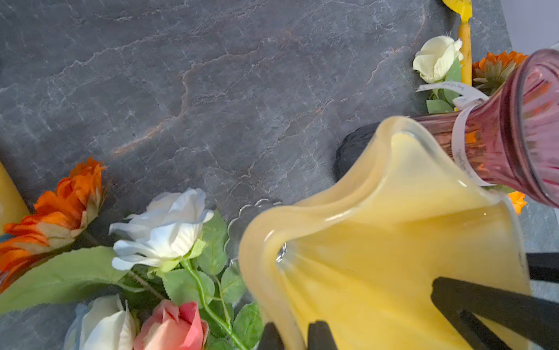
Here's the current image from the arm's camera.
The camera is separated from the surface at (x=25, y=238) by 19.2 cm.
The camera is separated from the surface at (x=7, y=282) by 19.4 cm.
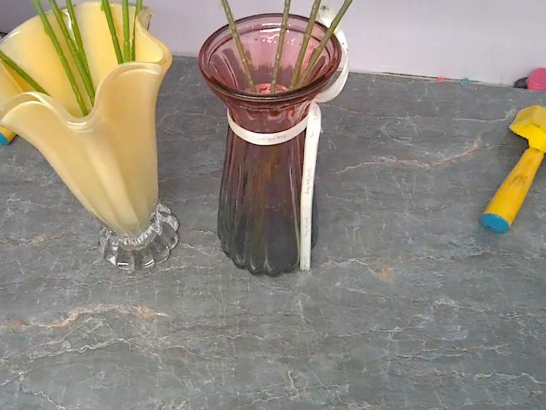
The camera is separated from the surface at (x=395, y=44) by 62.7 cm.
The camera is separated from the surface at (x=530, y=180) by 51.7 cm.
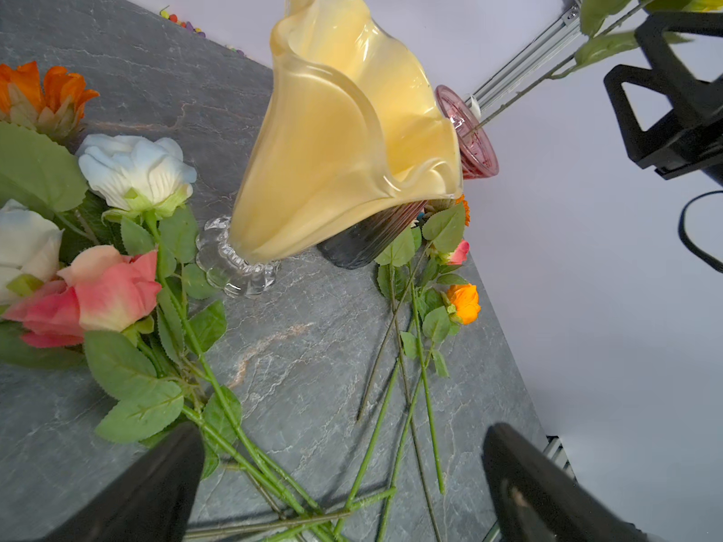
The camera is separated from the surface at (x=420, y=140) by 23.3 cm.
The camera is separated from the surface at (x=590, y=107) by 62.7 cm.
